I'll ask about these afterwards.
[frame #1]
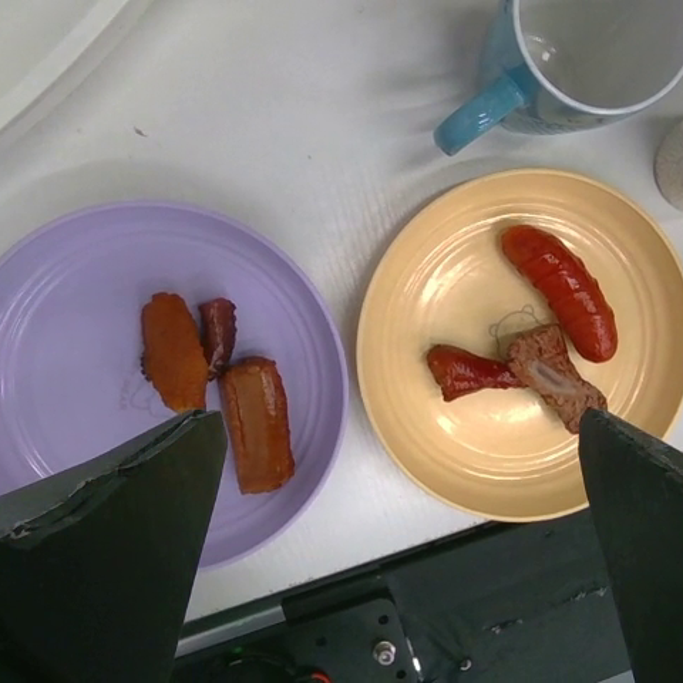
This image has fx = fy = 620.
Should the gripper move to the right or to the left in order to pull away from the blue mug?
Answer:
left
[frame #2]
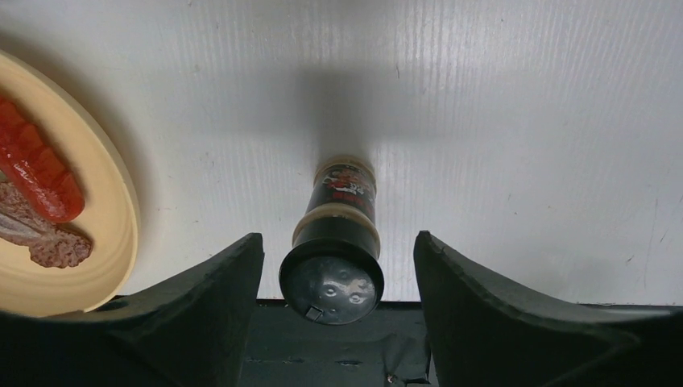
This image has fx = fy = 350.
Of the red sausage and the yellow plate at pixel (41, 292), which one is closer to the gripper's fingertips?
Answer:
red sausage
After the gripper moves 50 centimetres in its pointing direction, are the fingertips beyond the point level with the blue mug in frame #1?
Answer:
Yep.
